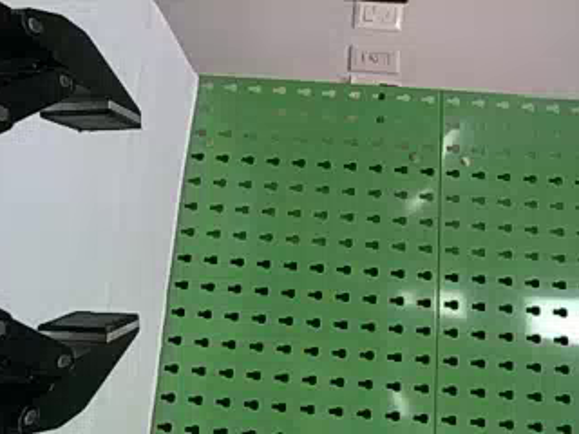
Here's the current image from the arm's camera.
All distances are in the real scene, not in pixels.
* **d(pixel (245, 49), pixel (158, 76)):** 39.9 cm.
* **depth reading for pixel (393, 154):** 76.3 cm.
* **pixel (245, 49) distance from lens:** 99.2 cm.
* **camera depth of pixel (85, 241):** 50.4 cm.
